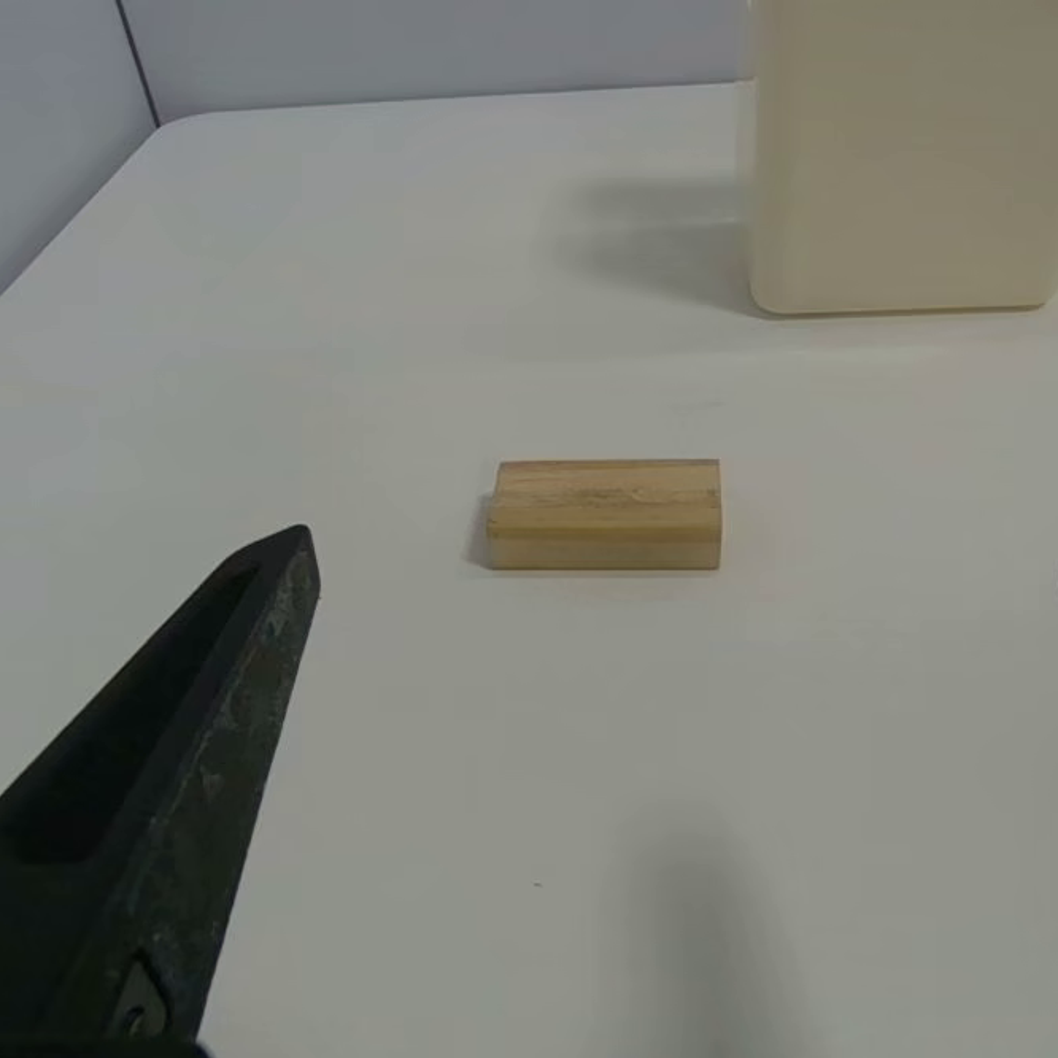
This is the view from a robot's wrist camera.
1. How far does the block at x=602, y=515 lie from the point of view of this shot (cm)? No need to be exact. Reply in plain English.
Relative to the camera, the block at x=602, y=515 sits at a depth of 27 centimetres.
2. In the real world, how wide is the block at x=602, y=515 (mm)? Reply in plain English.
In reality, the block at x=602, y=515 is 31 millimetres wide.
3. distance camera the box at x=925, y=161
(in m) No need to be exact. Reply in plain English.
The box at x=925, y=161 appears at a camera distance of 0.33 metres.
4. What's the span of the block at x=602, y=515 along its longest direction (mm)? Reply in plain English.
The physical length of the block at x=602, y=515 comes to roughly 64 millimetres.
